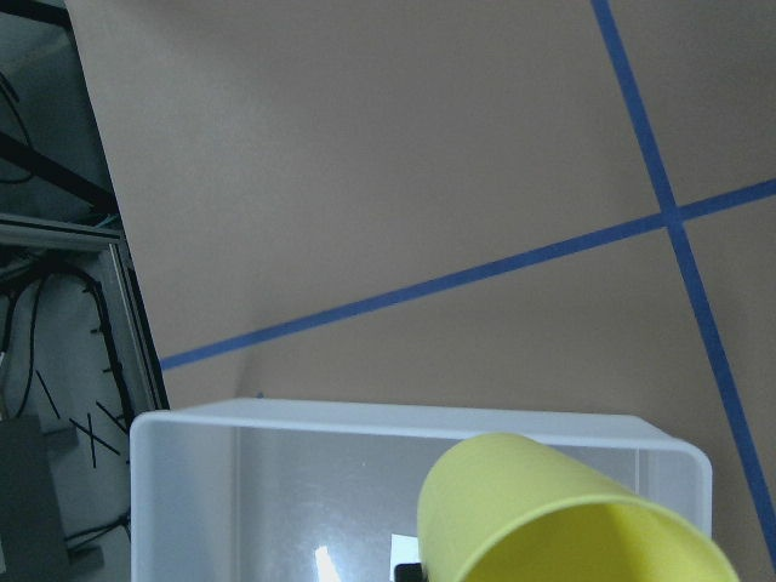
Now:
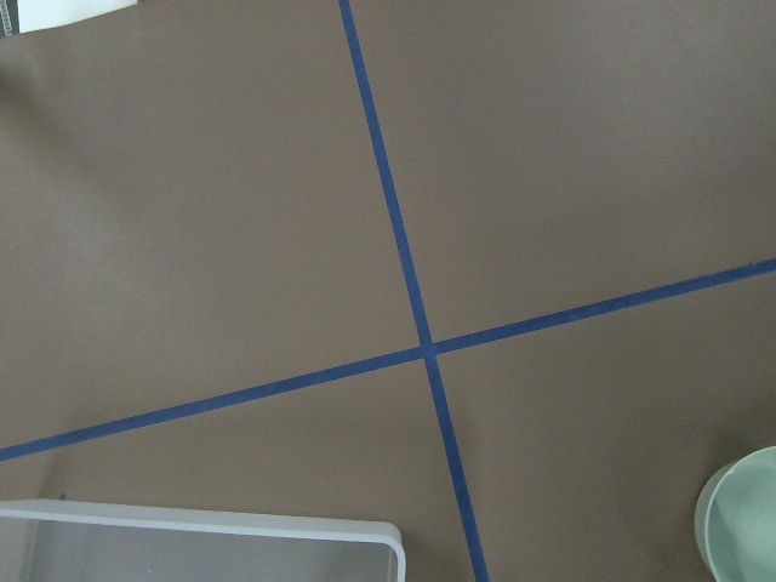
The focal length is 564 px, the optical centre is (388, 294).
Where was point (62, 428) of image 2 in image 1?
[249, 327]
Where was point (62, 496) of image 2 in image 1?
[260, 394]
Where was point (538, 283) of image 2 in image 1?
out of view
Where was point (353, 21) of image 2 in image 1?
out of view
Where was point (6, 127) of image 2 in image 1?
out of view
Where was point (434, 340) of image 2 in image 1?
[679, 203]
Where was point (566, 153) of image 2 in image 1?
out of view
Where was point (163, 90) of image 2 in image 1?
out of view
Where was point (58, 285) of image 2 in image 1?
[219, 172]
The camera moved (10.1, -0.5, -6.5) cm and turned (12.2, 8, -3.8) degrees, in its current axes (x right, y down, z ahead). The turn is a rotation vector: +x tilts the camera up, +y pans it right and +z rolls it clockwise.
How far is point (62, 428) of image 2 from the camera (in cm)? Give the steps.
Match in image 1: (249, 327)
Lens distortion: small
With the camera's turn undone = (249, 327) rotated by (-12.2, -8, 3.8) degrees = (149, 443)
Parallax in x = 149 − 62 = 87 px
Pixels from centre = 149 − 388 = -239 px
Depth = (focal length × move right − pixels from centre × move ahead) / parallax = (564 × 10.1 − (-239) × (-6.5)) / 87 = (5696.4 − 1553.5) / 87 = 4142.9 / 87 = 47.6 cm
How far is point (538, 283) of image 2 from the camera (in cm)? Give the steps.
Match in image 1: out of view, so can't triangulate
Estimated depth ≈ 45.9 cm
